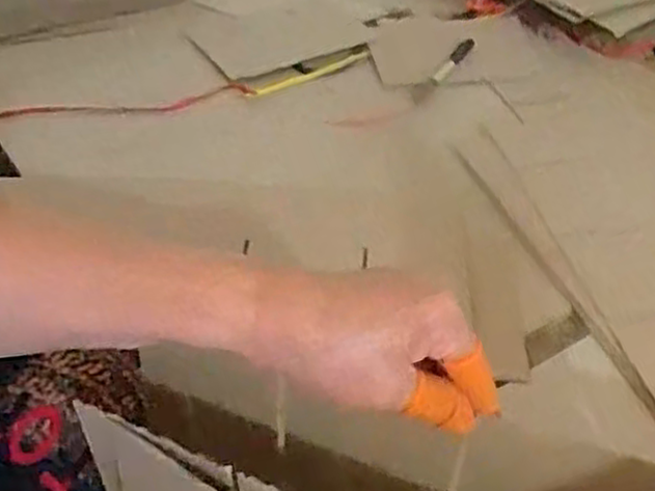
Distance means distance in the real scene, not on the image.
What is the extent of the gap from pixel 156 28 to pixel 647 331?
1.894 ft

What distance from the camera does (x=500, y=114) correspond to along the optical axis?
773 millimetres

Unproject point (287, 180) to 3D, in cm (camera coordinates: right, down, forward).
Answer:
(-3.8, -6.1, 73.2)

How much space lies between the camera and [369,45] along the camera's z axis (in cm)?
83.2

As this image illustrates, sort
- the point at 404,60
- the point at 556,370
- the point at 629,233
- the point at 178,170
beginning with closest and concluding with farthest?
the point at 556,370 → the point at 629,233 → the point at 178,170 → the point at 404,60

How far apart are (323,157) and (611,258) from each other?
279 millimetres

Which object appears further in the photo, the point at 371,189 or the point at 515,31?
the point at 515,31

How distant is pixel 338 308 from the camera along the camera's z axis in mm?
324

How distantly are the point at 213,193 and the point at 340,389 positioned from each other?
0.418 meters

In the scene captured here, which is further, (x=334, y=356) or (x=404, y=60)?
(x=404, y=60)

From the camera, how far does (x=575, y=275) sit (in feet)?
2.086

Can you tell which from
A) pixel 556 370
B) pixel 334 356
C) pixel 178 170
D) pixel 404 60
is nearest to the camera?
pixel 334 356

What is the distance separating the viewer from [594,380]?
0.554 m

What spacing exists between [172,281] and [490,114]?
20.62 inches

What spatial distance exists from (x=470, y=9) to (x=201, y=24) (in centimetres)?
30.3

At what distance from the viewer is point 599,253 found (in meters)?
0.649

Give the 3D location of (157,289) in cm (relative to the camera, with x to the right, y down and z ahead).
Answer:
(-6.9, 1.8, 32.2)

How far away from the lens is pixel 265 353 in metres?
0.326

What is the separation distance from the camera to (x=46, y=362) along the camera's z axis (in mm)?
486

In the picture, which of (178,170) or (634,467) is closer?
(634,467)

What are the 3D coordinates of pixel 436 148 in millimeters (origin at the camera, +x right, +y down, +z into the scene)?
(106, -94, 750)

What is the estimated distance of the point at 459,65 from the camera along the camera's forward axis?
82.2 cm
